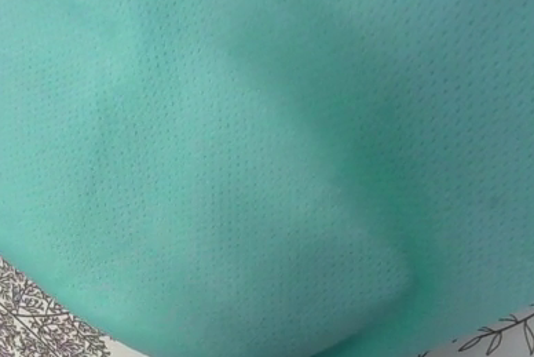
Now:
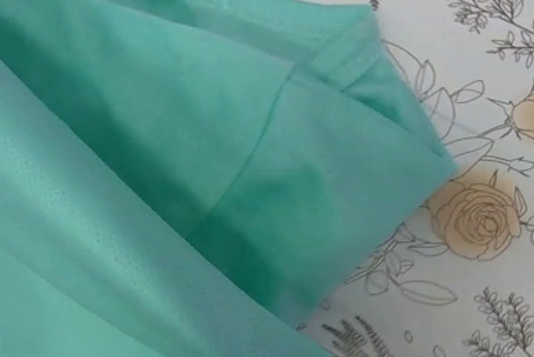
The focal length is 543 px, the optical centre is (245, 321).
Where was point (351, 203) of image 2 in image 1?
out of view
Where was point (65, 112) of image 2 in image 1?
out of view
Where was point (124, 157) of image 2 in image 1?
out of view
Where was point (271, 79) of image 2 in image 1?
out of view
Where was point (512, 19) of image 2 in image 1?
out of view
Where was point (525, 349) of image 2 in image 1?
out of view
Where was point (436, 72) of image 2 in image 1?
out of view
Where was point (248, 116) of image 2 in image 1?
out of view
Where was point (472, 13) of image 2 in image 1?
out of view
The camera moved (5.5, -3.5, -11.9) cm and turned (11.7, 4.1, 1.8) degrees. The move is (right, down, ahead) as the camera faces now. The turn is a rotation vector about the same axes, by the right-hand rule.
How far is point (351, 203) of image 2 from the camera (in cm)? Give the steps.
Match in image 1: out of view, so can't triangulate
Depth by eye: about 19.1 cm
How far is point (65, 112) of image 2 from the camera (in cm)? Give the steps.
Match in image 1: out of view, so can't triangulate
Depth by eye: about 22.3 cm
